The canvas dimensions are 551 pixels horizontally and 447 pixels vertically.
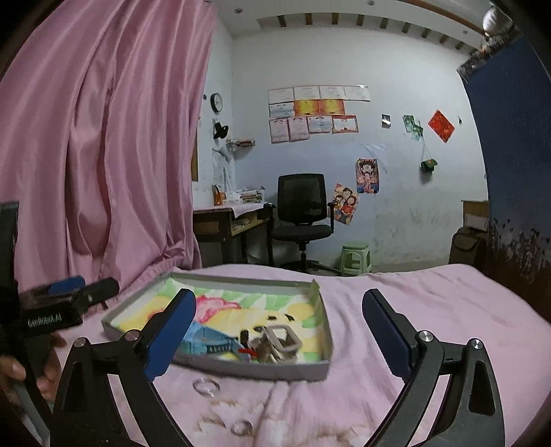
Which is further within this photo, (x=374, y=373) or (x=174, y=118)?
(x=174, y=118)

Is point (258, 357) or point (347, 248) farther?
point (347, 248)

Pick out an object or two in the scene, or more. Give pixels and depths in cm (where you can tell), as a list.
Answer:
- small clear ring [206, 386]
- green stool [356, 258]: 185.8 cm
- pale hair clip [281, 339]
- black chair [303, 210]: 194.4 cm
- desk [227, 220]: 109.2 cm

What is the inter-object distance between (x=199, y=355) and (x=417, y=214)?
238.8 centimetres

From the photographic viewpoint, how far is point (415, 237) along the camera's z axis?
6.471 ft

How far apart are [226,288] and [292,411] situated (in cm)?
33.3

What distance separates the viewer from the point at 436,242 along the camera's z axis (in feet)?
6.30

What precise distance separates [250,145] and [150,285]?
2067 millimetres

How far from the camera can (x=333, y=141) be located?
2011 mm

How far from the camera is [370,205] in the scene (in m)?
2.04

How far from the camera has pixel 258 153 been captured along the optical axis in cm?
216.3

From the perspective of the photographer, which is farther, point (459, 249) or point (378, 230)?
point (378, 230)

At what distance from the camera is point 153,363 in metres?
0.06

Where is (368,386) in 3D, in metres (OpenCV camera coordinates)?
(0.105, 0.180, 0.181)

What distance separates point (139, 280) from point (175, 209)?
0.41 m

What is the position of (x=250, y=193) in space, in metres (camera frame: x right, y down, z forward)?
(-0.240, -0.343, 1.844)

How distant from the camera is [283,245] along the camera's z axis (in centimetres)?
223.4

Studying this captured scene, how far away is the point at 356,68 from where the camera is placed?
1807mm
